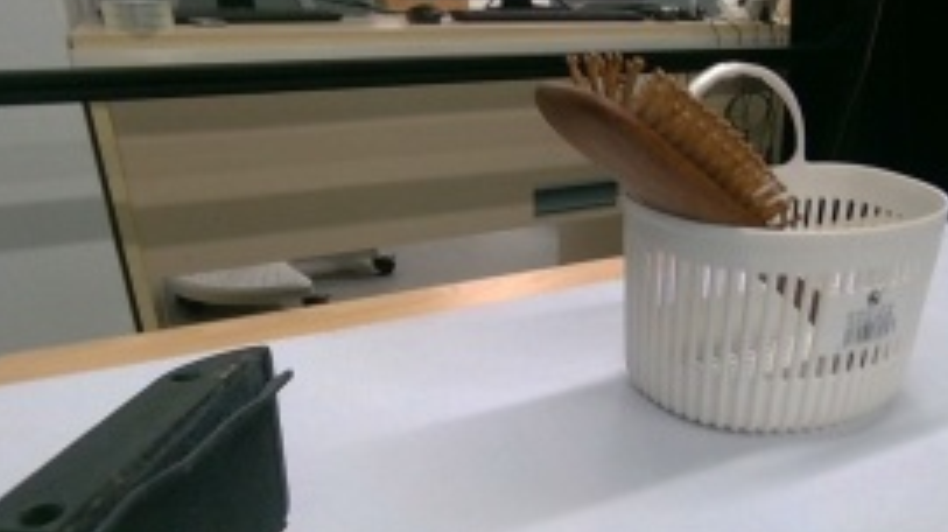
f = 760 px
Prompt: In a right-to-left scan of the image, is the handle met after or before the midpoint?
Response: before

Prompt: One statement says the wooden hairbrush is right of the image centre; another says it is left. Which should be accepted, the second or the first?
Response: the first

